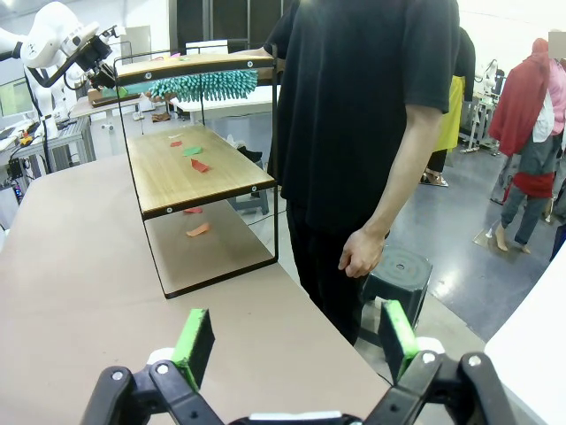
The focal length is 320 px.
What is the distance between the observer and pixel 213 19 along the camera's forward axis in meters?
6.366

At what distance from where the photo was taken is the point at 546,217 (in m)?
2.193

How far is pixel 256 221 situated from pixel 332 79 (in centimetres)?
183.6

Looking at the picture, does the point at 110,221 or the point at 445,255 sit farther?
the point at 445,255

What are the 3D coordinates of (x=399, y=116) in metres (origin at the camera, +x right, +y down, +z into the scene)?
(0.210, -0.190, 0.529)

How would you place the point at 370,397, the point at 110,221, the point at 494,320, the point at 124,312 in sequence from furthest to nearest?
the point at 494,320, the point at 110,221, the point at 124,312, the point at 370,397

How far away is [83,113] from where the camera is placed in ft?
6.101

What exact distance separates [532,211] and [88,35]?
8.069 ft

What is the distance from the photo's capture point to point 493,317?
1.398 m

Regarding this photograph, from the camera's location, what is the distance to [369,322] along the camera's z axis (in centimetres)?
134.5

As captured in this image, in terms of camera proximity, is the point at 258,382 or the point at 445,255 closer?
the point at 258,382

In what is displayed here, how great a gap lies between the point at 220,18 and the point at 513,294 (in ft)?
25.476

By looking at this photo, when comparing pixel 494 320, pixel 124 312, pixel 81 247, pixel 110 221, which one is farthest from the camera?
pixel 494 320

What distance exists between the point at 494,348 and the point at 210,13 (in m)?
7.950

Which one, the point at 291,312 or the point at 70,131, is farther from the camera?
the point at 70,131

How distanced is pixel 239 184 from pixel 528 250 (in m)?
2.370

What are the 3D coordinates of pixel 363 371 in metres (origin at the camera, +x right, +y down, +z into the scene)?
(0.106, 0.197, 0.378)

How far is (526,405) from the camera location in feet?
0.924

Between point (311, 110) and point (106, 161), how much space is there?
31.84 inches

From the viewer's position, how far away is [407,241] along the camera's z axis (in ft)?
6.655

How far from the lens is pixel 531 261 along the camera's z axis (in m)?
1.756

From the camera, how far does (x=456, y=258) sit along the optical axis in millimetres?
1844

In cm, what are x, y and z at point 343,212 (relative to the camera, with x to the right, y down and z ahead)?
(12.6, -2.0, 65.5)
